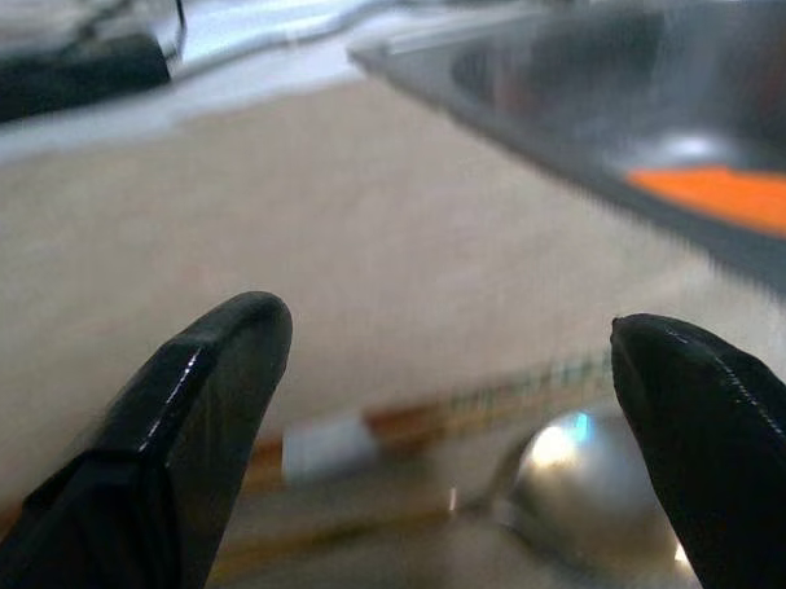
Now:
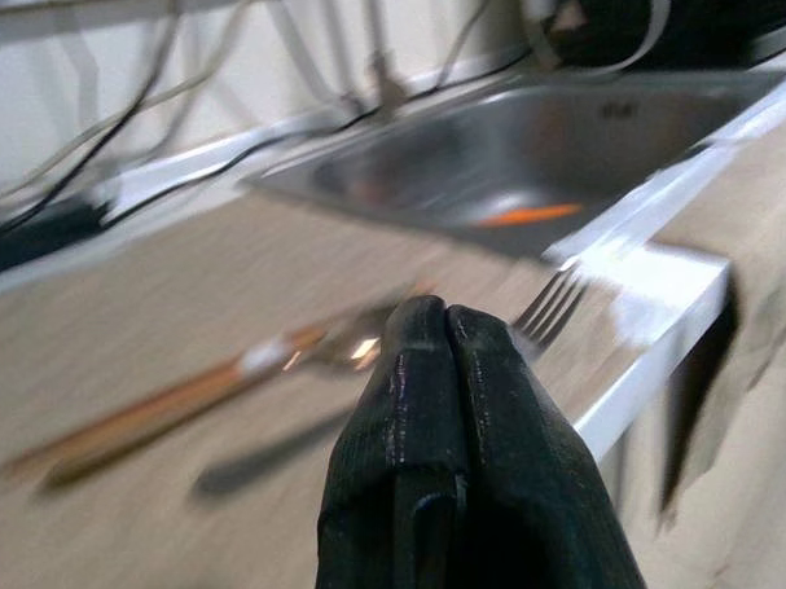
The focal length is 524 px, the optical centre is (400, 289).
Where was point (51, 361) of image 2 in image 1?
[21, 316]
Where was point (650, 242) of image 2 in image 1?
out of view
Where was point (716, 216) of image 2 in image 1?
out of view
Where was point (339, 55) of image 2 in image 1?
out of view
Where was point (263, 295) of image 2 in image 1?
[367, 282]
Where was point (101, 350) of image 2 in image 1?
[96, 319]
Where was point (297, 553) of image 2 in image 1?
out of view
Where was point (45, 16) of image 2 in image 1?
out of view
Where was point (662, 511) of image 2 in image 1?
out of view
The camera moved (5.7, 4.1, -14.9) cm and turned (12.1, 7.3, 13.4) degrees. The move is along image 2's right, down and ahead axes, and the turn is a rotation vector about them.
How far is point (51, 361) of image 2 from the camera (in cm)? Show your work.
Same point in image 1: (21, 316)
Lens distortion: small
With the camera's turn undone = (21, 316) rotated by (-12.1, -7.3, -13.4) degrees = (-83, 552)
Shift in y = 552 - 361 = 191 px
Pixels from centre = 552 - 289 = 263 px
Depth = (focal length · move down - pixels from centre · move ahead) / shift = (524 · 4.1 - 263 · (-14.9)) / 191 = (2148.4 - (-3918.7)) / 191 = 6067.1 / 191 = 31.8 cm
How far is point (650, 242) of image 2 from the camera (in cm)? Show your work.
Same point in image 1: out of view, so can't triangulate
Depth by eye ≈ 31.4 cm
